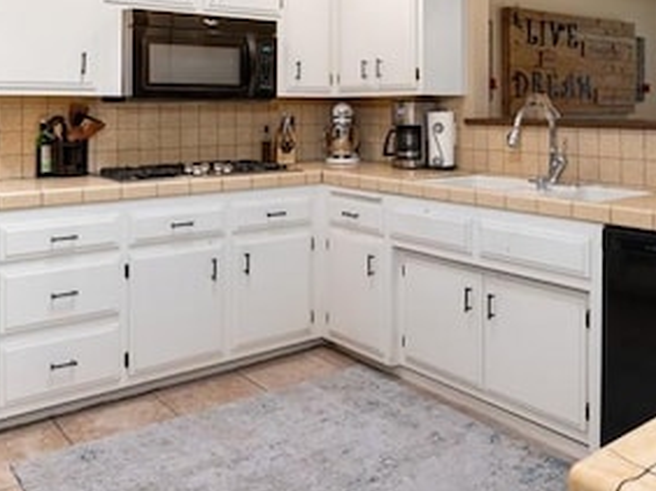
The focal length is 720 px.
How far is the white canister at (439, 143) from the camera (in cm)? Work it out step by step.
Edge pixels: (441, 110), (441, 169)
Physical size ≈ 29.6 cm
Apparent size = 169 − 110 = 59 px
Depth = focal length × physical size ÷ apparent size = 720 × 29.6 ÷ 59 = 361.2 cm
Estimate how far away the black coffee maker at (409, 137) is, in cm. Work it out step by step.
Edge pixels: (416, 98), (404, 168)
Physical size ≈ 37.0 cm
Apparent size = √((416 − 404)² + (168 − 98)²) = 71 px
Depth = focal length × physical size ÷ apparent size = 720 × 37.0 ÷ 71 = 375.2 cm
